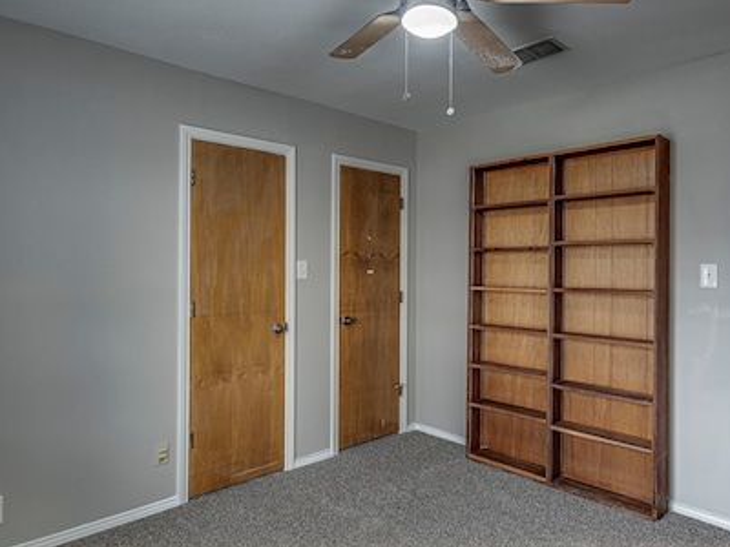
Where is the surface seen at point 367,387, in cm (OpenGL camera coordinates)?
(4, -85, -389)

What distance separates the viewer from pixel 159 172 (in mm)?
2895

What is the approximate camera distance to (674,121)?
2700 mm

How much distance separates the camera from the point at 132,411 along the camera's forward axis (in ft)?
9.25

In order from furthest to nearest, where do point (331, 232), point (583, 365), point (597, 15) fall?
point (331, 232) > point (583, 365) > point (597, 15)

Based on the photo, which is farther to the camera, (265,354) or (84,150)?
(265,354)

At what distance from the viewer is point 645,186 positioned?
274 cm

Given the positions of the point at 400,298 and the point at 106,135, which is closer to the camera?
the point at 106,135

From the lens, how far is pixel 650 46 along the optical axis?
8.03ft

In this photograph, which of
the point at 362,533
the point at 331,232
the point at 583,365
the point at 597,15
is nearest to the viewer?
the point at 597,15

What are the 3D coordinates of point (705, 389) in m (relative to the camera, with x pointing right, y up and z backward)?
(1.80, -0.61, -2.59)

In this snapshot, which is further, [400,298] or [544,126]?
[400,298]

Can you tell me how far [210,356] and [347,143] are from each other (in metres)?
1.74

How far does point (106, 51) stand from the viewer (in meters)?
2.71

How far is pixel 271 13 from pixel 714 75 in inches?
88.1

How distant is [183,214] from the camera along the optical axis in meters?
2.96

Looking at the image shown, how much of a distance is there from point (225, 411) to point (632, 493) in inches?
94.2

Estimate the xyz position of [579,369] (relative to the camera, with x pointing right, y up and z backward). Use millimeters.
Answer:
(1328, -591, -3086)

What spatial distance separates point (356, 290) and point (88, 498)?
6.51ft

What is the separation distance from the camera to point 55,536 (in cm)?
259

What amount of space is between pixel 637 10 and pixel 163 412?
120 inches

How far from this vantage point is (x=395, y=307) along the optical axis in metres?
4.06

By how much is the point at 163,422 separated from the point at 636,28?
10.2ft
